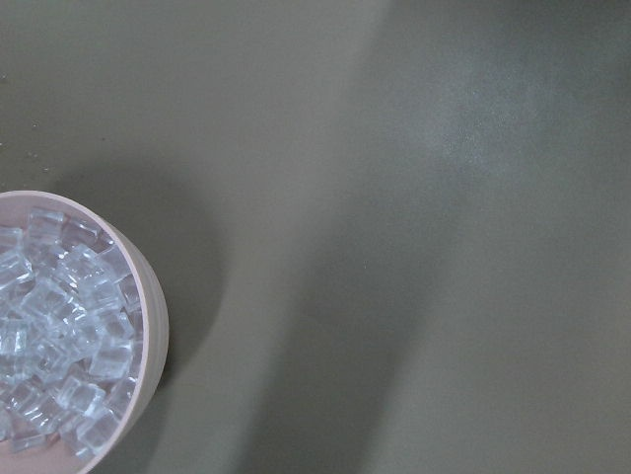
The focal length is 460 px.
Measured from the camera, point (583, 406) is 322 mm away.
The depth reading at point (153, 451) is 368 mm.
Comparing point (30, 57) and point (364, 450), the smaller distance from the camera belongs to point (364, 450).
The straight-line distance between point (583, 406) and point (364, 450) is 159 mm.
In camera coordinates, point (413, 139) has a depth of 369 mm.
